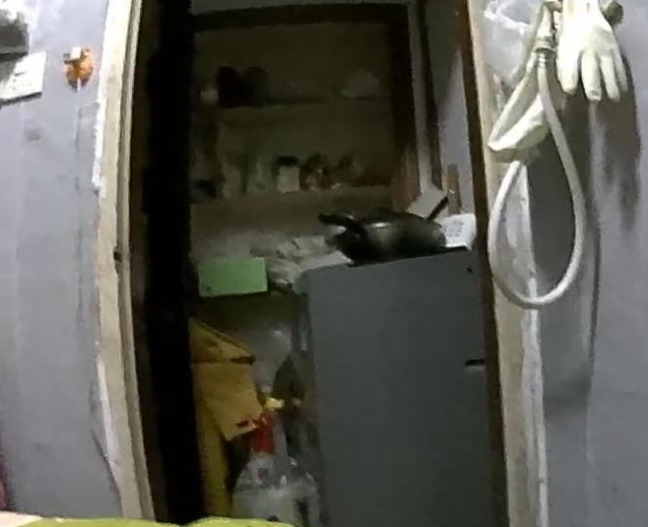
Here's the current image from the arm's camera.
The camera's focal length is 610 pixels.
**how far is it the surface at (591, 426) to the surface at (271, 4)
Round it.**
2.1 m.

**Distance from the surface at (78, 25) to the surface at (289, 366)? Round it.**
1.3 m.

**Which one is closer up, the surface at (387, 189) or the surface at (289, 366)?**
The surface at (289, 366).

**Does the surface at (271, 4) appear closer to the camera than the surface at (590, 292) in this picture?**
Nope.

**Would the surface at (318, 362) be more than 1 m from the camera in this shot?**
Yep.

